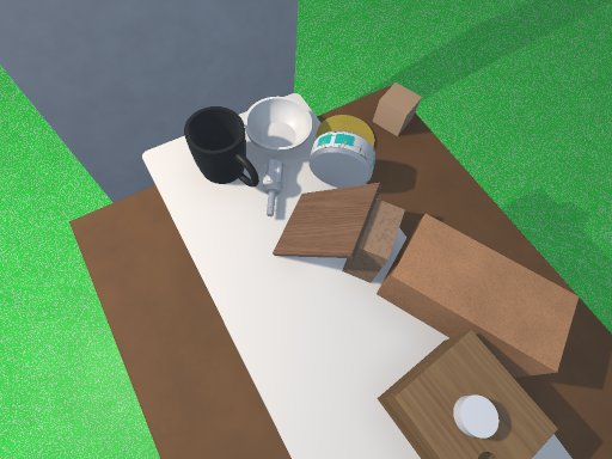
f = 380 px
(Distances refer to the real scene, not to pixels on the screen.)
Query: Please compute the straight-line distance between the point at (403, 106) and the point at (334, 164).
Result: around 0.154 m
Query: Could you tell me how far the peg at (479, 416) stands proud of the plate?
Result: around 0.015 m
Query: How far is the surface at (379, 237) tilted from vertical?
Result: around 90°
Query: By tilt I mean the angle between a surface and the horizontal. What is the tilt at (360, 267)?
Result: around 90°
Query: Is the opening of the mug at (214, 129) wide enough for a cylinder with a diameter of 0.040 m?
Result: yes
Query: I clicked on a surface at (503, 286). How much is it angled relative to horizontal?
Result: around 0°
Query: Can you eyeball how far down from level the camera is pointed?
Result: around 65°
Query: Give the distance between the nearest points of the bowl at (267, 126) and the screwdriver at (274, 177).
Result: around 0.008 m
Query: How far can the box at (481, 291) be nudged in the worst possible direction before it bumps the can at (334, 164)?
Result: around 0.086 m
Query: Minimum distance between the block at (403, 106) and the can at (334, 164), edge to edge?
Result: around 0.091 m
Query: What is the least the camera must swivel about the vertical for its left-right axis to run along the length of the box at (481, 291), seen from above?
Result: around 32°
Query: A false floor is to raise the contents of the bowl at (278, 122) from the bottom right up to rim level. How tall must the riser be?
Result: around 0.030 m
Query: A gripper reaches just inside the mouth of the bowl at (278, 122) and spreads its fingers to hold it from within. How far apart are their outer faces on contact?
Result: around 0.088 m
